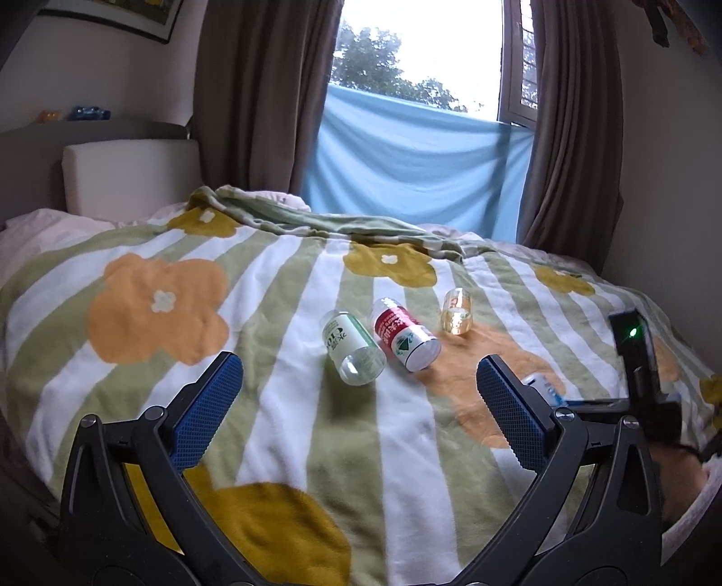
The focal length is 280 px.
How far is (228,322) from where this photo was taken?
1.410ft

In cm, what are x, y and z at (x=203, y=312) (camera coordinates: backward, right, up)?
(-42.4, -27.0, -5.3)

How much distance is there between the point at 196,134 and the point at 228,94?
0.687 feet

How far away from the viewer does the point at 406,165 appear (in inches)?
45.69

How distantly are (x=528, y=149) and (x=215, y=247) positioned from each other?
142.3 centimetres

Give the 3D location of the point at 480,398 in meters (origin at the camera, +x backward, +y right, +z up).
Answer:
(-0.351, 0.172, -0.169)

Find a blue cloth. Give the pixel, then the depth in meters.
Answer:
(419, 162), 1.158 meters

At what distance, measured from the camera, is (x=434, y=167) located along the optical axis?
1174 millimetres

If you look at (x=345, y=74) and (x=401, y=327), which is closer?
(x=401, y=327)

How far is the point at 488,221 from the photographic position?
4.285 ft

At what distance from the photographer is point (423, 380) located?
379 millimetres

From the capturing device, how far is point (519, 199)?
4.055 feet

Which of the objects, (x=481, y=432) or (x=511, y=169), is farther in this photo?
(x=511, y=169)

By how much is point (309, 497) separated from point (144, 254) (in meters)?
0.571

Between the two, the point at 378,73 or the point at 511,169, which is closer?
the point at 378,73

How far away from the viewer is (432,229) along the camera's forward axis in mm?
1011

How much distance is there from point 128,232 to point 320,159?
833 millimetres

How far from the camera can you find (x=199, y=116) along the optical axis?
840 mm

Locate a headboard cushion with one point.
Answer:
(130,176)
